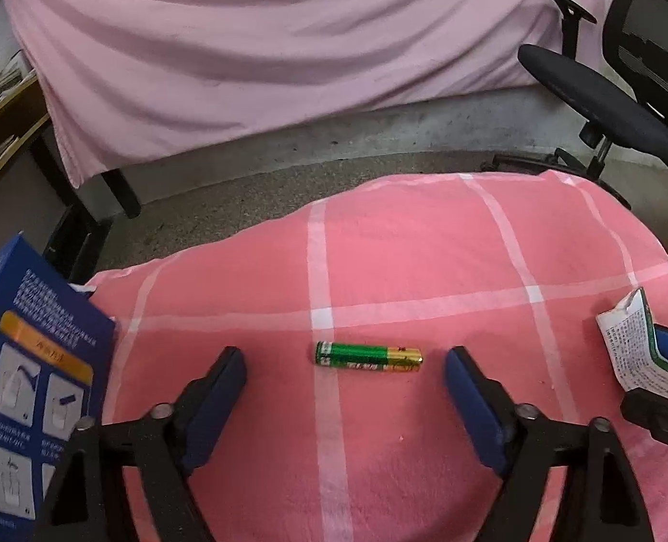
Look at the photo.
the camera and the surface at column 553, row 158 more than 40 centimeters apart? yes
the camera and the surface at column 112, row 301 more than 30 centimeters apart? no
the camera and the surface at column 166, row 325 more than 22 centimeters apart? no
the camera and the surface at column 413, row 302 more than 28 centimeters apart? no
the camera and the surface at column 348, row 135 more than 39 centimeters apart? yes
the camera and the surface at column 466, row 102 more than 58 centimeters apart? yes
